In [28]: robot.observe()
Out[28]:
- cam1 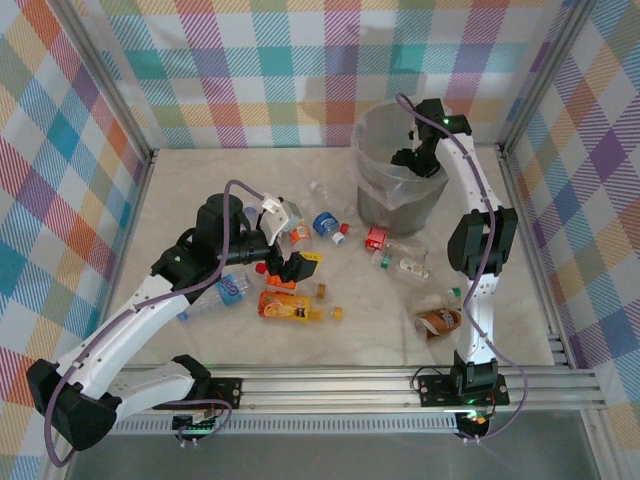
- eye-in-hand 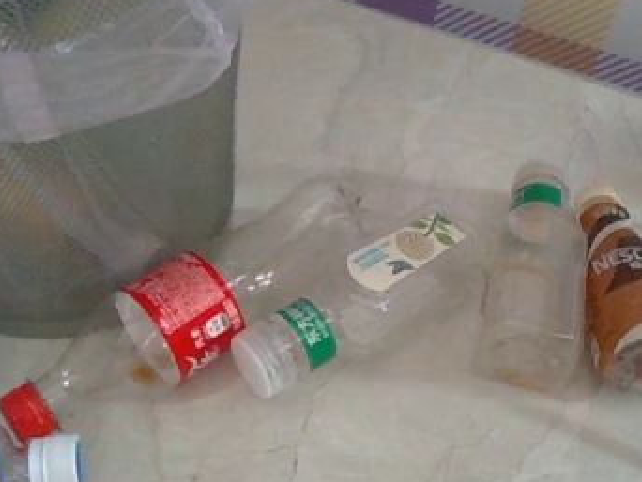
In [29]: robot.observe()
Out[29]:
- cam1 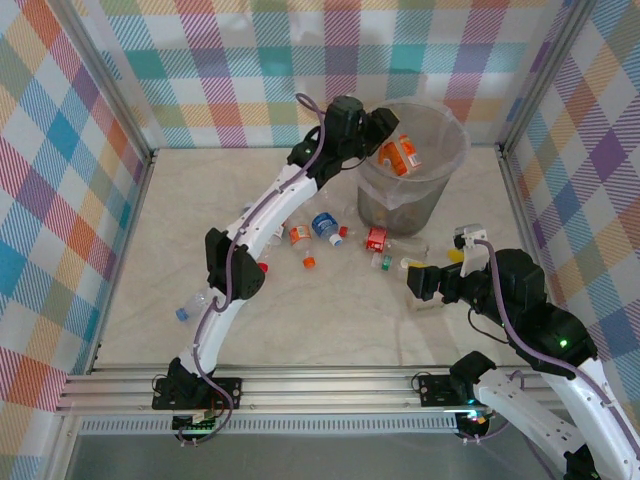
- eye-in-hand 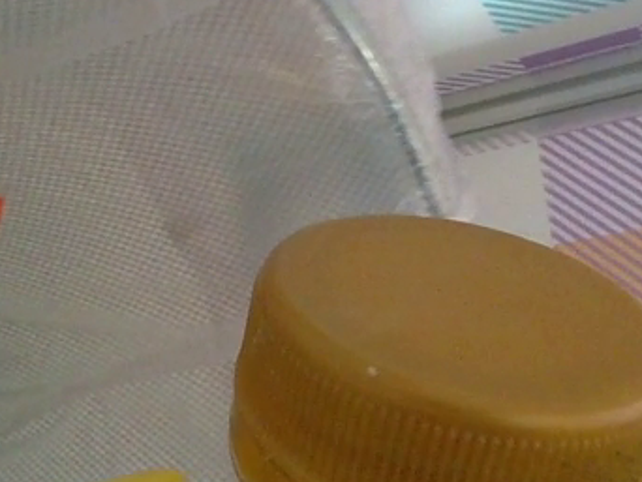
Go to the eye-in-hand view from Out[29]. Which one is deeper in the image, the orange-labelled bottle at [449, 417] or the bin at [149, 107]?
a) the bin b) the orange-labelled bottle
a
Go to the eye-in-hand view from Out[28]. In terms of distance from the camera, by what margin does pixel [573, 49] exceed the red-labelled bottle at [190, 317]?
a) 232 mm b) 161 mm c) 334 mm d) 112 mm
c
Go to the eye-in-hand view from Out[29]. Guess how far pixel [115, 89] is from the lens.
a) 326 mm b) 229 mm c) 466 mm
b
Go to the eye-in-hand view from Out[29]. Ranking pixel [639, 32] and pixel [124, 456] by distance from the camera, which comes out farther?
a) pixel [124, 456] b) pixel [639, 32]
b
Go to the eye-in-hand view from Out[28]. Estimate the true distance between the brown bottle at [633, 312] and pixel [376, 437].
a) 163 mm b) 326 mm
a
